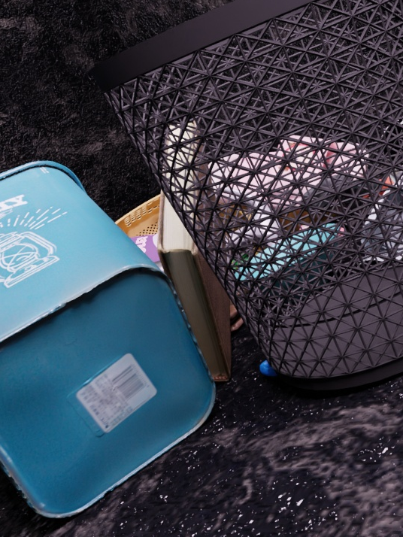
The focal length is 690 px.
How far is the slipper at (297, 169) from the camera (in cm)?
86.8
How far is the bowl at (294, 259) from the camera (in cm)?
71.6
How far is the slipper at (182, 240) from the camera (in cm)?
93.3
